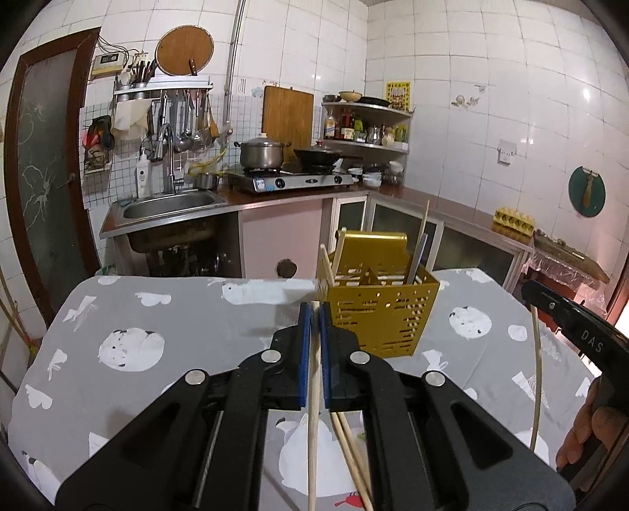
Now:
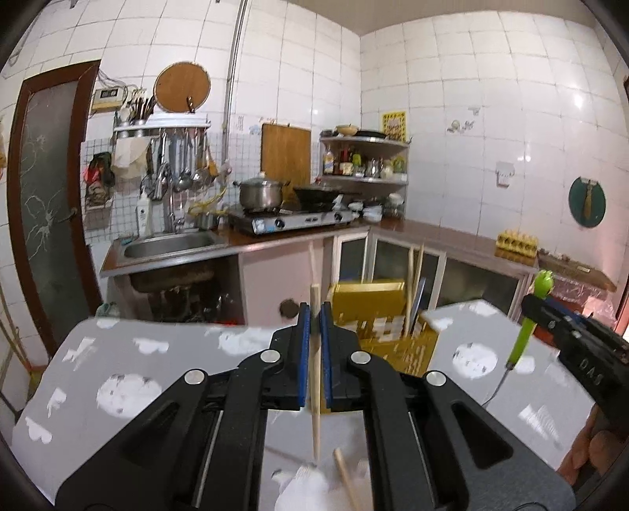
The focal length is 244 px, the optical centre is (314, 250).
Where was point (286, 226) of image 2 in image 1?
[286, 186]
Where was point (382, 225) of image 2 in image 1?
[381, 191]
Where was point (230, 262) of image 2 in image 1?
[229, 221]
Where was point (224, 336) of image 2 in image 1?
[227, 286]
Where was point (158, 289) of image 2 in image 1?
[156, 250]
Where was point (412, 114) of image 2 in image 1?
[417, 85]
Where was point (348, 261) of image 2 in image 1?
[347, 222]
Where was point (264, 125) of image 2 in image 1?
[267, 87]
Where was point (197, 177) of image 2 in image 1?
[197, 137]
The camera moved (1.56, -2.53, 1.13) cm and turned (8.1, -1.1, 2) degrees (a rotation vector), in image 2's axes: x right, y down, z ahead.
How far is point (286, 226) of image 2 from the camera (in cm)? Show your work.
Same point in image 1: (286, 186)
Lens distortion: small
Without the rotation = (286, 186) rotated by (-8.1, 1.1, -2) degrees = (290, 223)
Parallax in x = 290 - 286 = 4 px, too small to triangulate
Estimated depth ≈ 123.3 cm
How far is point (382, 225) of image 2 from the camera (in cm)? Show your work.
Same point in image 1: (381, 191)
Lens distortion: small
Without the rotation = (381, 191) rotated by (-8.1, 1.1, -2) degrees = (383, 224)
Parallax in x = 383 - 382 = 1 px, too small to triangulate
Estimated depth ≈ 161.4 cm
